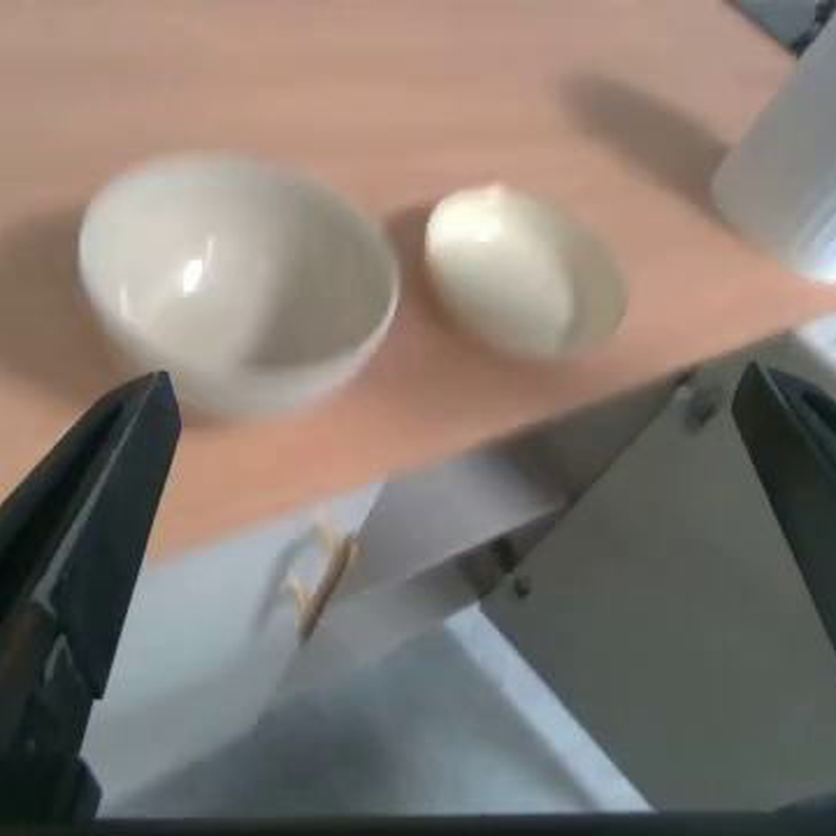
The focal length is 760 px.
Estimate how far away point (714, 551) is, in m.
0.784
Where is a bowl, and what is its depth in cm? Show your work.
Pixel: (523, 268)
Edge pixels: (427, 227), (619, 323)
Apparent size = sqrt((619 - 427)^2 + (323 - 227)^2) = 215 px
Physical size ≈ 13.6 cm
Depth = focal length * physical size / apparent size = 760 * 13.6 / 215 = 48.1 cm
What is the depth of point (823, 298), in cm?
62.5
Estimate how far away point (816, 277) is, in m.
0.638
